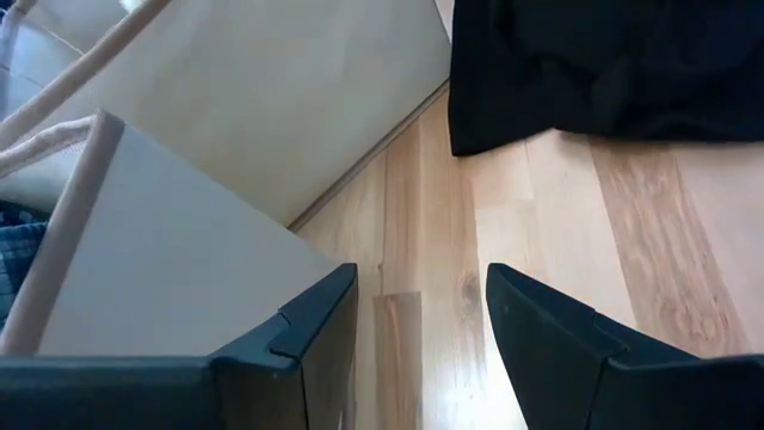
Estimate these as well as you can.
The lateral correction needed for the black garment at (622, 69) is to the right.
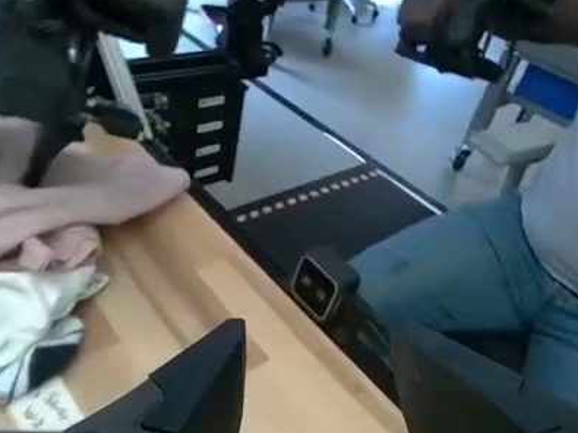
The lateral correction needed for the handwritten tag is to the left.
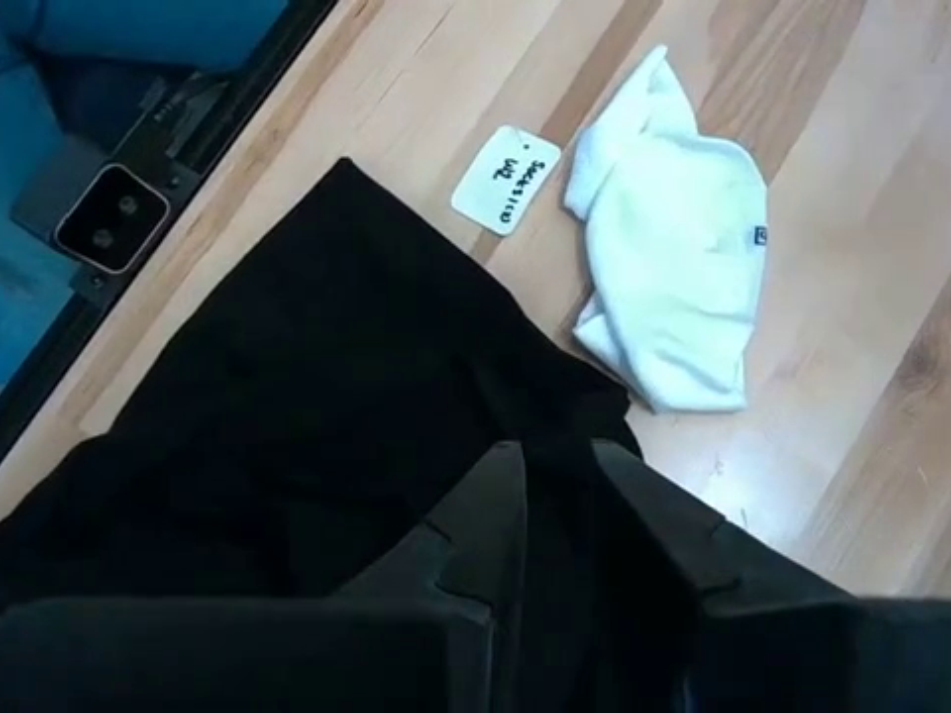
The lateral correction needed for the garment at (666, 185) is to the right.
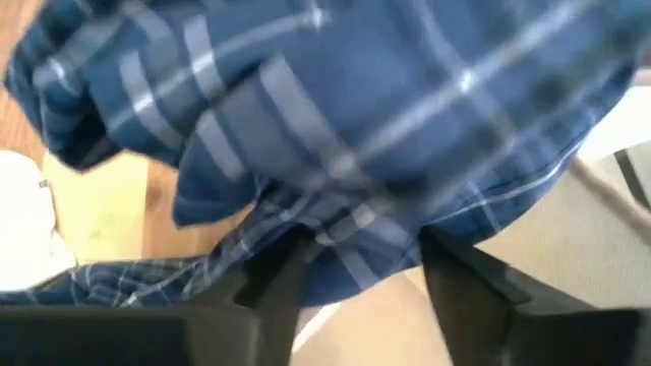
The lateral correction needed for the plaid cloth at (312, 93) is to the left.
